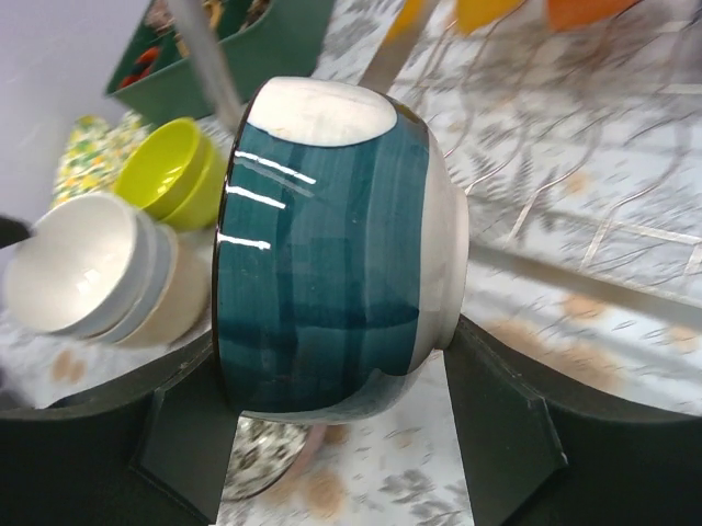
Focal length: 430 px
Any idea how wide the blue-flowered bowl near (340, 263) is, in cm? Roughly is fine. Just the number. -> 6
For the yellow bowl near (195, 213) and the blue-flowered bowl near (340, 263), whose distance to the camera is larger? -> yellow bowl
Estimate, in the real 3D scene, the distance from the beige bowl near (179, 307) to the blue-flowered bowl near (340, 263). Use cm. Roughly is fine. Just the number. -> 30
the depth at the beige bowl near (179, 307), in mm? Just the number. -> 361
